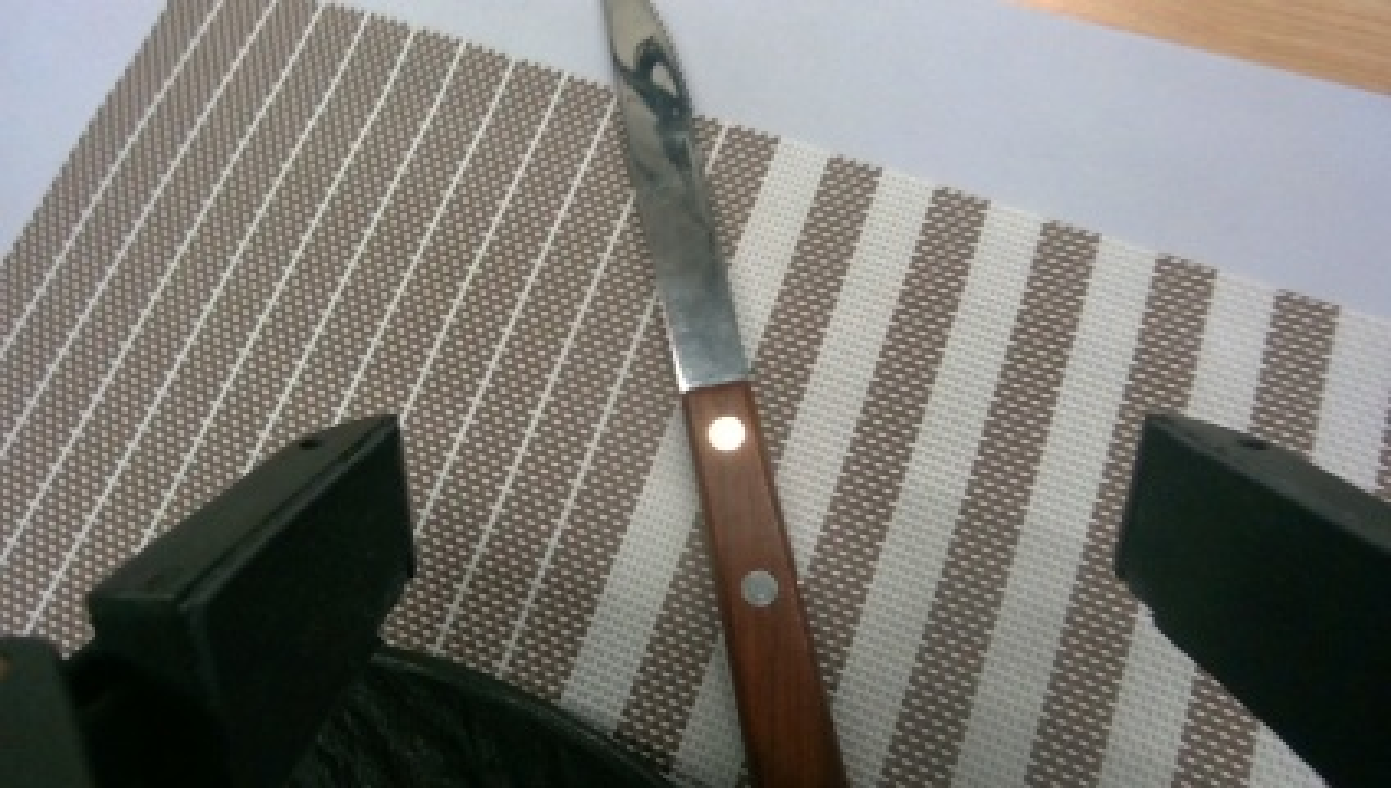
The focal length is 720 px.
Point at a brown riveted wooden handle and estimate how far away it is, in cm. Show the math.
Position in the image: (779, 694)
Opposite edges: (719, 599), (796, 580)
Span in the image = √((796 − 719)² + (599 − 580)²) = 79 px
True span ≈ 1.3 cm
Depth = focal length × true span ÷ span in the image = 720 × 1.3 ÷ 79 = 11.8 cm
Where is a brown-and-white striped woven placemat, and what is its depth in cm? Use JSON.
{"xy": [329, 244], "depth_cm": 15.2}
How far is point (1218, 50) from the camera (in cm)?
17.2
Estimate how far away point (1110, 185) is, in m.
0.14
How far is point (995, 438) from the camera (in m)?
0.13
